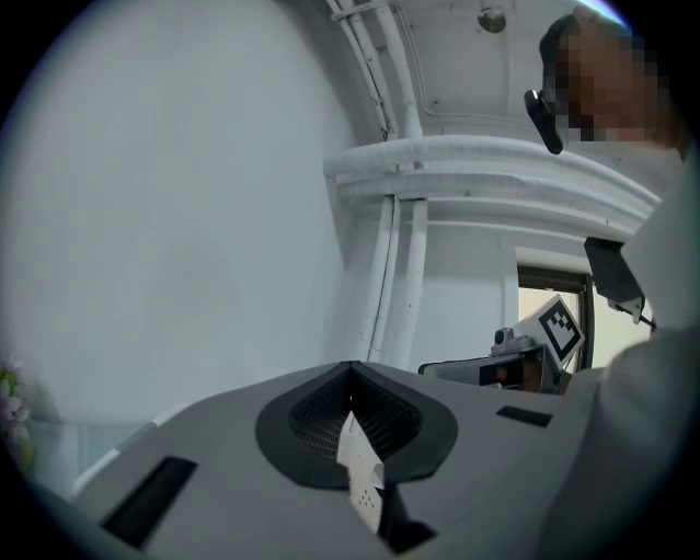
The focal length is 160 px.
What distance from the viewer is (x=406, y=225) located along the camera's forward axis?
3.505 ft

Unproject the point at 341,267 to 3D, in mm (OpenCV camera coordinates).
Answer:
(-59, -81, 1106)

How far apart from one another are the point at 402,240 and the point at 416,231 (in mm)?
211

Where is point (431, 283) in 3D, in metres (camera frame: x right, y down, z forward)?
(0.481, 0.020, 0.923)

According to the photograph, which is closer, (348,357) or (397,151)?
(397,151)

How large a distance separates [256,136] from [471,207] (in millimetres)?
1213

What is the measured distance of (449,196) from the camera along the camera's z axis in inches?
30.71

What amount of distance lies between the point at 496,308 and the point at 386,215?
84.0 centimetres

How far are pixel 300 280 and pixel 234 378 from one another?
0.490m

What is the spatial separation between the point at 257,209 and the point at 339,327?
2.782 ft

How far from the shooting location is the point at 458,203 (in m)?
0.891

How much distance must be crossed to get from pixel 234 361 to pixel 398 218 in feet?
3.372

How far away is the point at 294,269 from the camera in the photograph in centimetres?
71.8

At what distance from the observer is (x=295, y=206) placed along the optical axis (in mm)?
678

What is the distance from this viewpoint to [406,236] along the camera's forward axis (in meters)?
1.050

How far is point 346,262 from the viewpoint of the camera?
1171 mm

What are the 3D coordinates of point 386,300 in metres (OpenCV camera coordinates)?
(0.180, 0.104, 0.806)

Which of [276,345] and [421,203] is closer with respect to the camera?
[276,345]

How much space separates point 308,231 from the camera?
78.3 centimetres

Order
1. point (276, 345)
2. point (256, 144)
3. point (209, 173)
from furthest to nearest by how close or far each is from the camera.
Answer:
point (276, 345) → point (256, 144) → point (209, 173)

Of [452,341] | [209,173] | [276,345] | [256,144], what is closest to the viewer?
[209,173]

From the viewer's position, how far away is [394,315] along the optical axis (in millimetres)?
943
